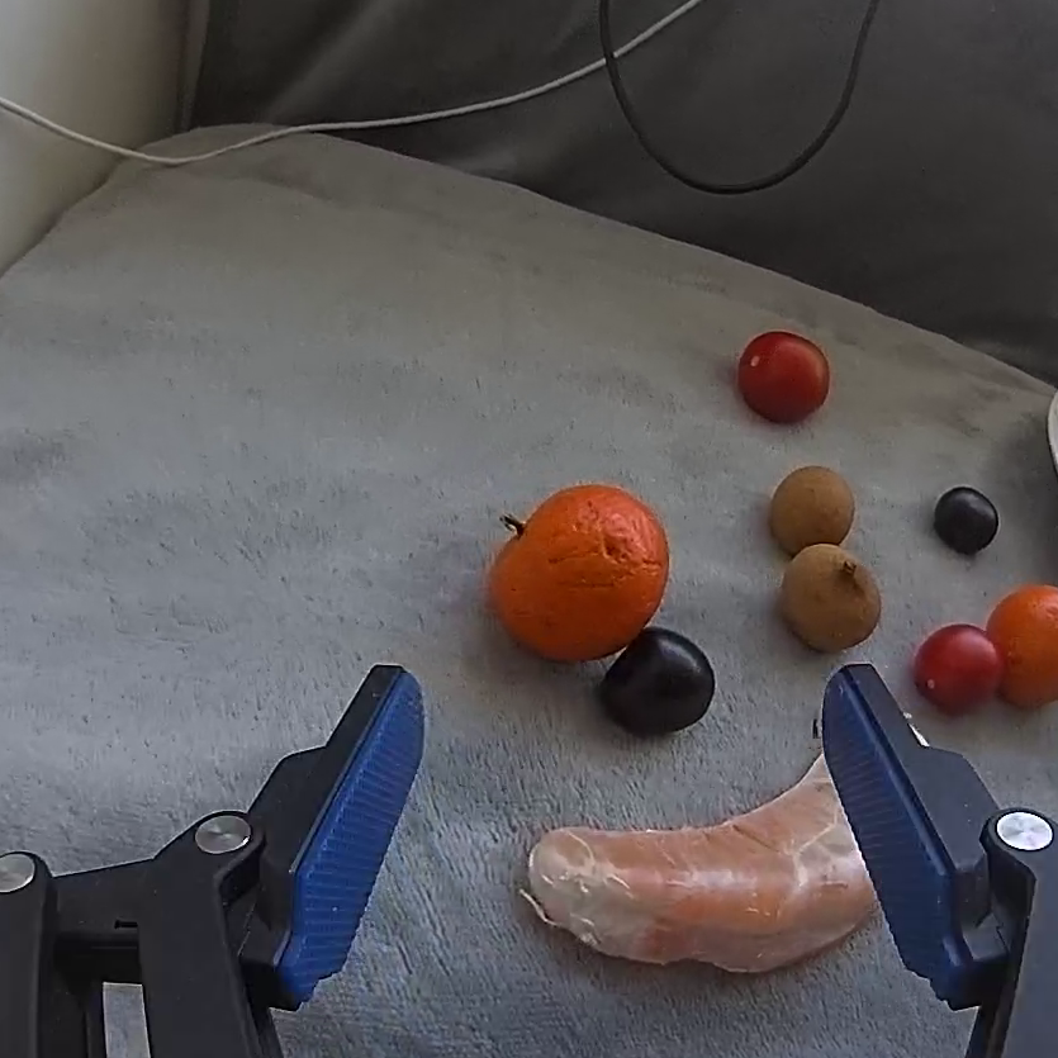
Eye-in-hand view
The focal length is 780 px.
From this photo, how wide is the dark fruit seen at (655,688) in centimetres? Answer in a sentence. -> For the dark fruit seen at (655,688), the width is 2.4 cm.
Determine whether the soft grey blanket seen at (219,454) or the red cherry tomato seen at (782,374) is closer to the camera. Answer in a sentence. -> Between the soft grey blanket seen at (219,454) and the red cherry tomato seen at (782,374), the one more in the foreground is the soft grey blanket.
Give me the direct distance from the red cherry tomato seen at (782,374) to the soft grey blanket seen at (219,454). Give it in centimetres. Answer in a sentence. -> The soft grey blanket seen at (219,454) lies at a distance from the red cherry tomato seen at (782,374) of about 17.6 cm.
